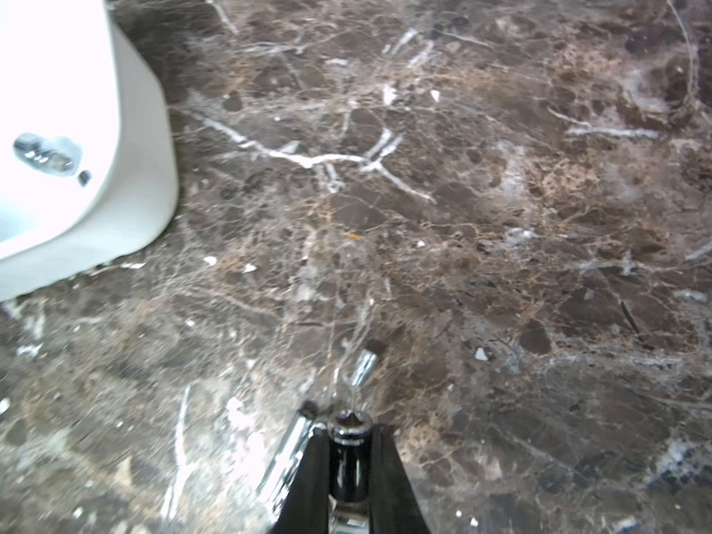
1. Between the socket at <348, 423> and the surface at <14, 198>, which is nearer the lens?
socket at <348, 423>
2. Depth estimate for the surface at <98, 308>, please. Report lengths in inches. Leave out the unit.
7.9
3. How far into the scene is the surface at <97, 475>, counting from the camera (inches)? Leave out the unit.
7.1
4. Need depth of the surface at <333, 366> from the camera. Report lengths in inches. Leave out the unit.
7.0
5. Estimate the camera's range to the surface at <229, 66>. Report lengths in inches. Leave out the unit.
9.0
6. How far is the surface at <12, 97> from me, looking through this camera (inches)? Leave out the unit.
8.3
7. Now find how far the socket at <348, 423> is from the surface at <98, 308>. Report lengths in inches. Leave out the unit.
8.1
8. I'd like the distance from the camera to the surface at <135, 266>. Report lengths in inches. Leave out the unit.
8.1
